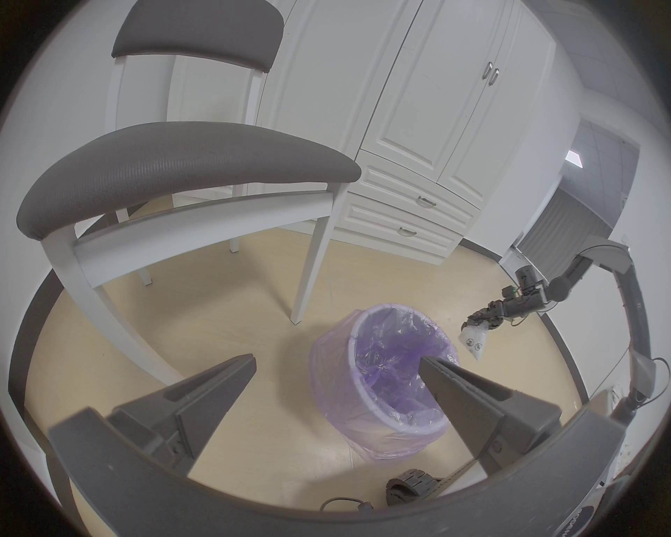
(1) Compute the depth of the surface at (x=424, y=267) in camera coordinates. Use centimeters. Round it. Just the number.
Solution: 103
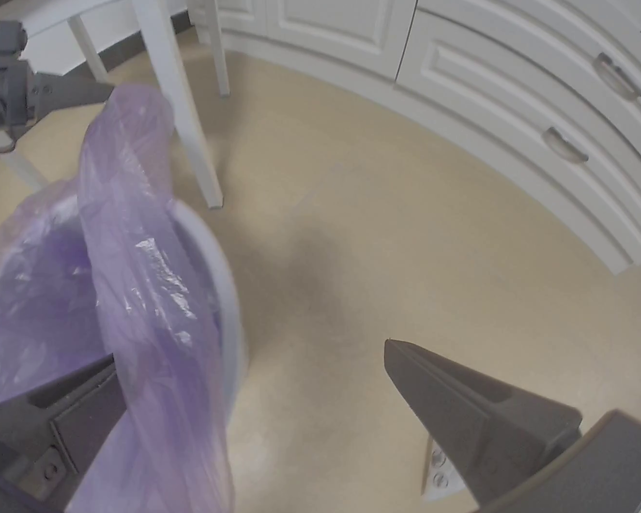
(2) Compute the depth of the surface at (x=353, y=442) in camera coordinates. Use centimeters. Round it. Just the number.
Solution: 31
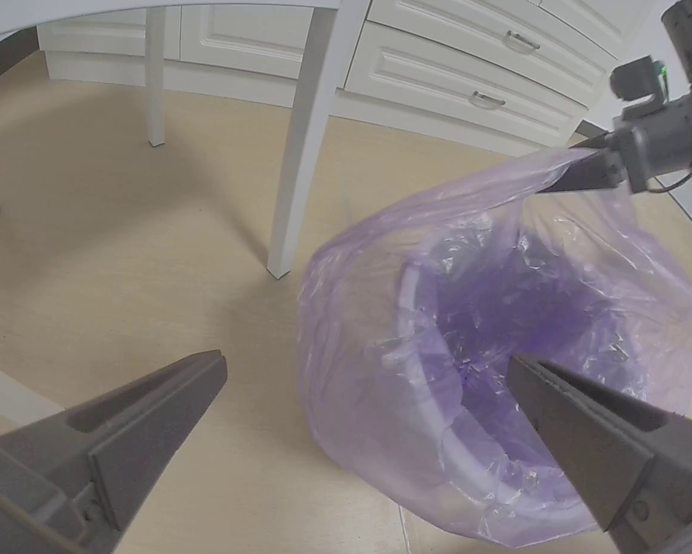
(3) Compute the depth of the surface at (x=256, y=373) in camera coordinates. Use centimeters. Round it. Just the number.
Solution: 37
